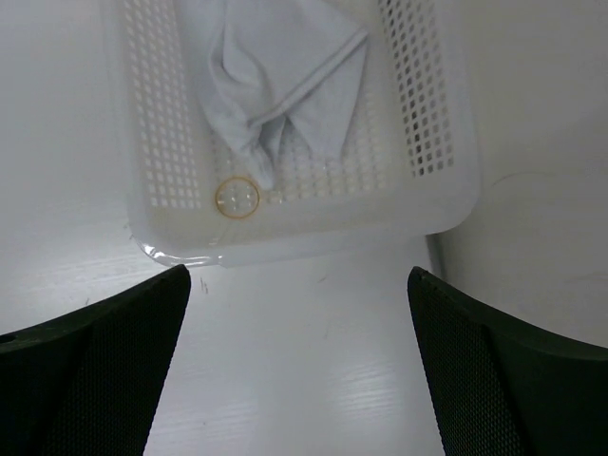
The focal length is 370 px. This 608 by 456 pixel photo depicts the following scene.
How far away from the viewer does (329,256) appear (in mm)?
382

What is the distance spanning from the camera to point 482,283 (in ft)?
1.13

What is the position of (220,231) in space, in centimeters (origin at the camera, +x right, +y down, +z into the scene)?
(-8.6, 0.6, 35.2)

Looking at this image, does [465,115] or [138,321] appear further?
[465,115]

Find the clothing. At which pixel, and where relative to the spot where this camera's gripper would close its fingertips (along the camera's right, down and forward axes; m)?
[275,76], offset (-0.029, -0.161, 0.205)

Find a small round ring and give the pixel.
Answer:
(237, 198)

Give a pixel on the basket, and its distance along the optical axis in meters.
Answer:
(304, 239), 0.282 meters

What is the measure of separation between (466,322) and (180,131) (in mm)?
317

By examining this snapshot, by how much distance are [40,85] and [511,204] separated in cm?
45.0

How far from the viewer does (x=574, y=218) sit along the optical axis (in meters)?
0.22

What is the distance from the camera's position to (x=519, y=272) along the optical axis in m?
0.28

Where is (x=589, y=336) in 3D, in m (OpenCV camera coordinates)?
(0.167, 0.067, 0.222)

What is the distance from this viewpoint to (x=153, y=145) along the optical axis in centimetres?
30.0

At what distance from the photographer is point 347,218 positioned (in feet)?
1.25

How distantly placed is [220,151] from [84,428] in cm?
31.7

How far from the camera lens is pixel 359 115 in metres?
0.38

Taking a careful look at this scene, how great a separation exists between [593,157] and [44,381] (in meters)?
0.24

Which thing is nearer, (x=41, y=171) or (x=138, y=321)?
(x=138, y=321)

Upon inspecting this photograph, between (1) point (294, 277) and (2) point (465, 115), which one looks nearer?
(2) point (465, 115)

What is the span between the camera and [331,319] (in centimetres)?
38.1
